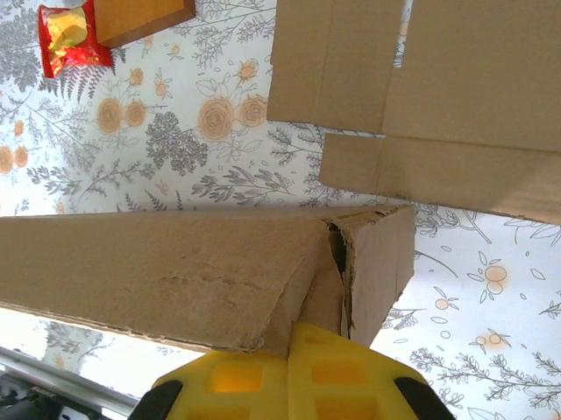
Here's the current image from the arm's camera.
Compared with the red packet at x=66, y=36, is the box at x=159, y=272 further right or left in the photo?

right

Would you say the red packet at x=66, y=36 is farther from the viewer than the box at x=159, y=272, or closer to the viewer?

farther

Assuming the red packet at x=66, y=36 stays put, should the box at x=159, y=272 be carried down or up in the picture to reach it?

up

